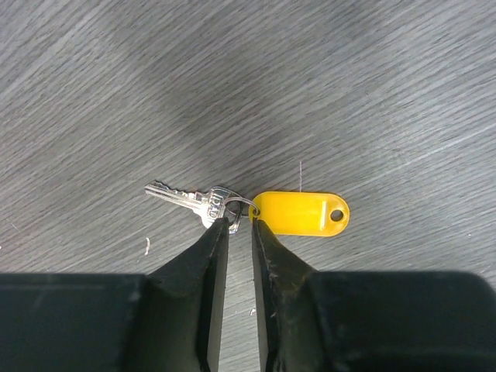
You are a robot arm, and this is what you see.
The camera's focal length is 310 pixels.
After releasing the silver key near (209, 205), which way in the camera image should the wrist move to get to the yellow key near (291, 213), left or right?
right
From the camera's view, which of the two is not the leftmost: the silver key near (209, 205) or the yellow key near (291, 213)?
the yellow key
